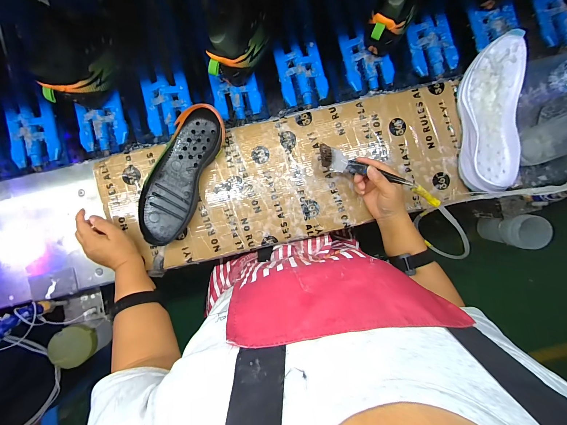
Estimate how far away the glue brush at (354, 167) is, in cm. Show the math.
Edge pixels: (319, 154), (440, 205)
Physical span parallel to the image plane ≈ 22.3 cm
Apparent span = √((440 - 319)² + (205 - 154)²) = 131 px
Focal length ≈ 260 px
Depth = focal length · physical span / apparent span = 260 · 22.3 / 131 = 44.3 cm
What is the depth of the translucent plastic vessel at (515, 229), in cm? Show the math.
Edge pixels: (477, 232), (553, 232)
Physical span parallel to the image plane ≈ 18.3 cm
Apparent span = 553 - 477 = 76 px
Depth = focal length · physical span / apparent span = 260 · 18.3 / 76 = 62.6 cm
